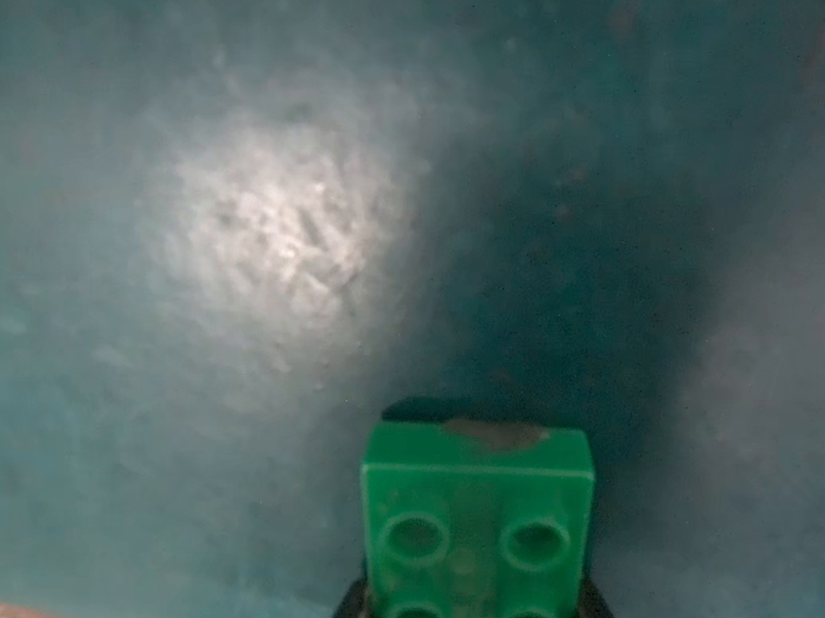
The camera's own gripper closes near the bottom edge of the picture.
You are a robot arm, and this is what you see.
Straight-line distance, gripper fingertips to the green brick at x=475, y=494?
A) 1.4 inches B) 0.9 inches
-> A)
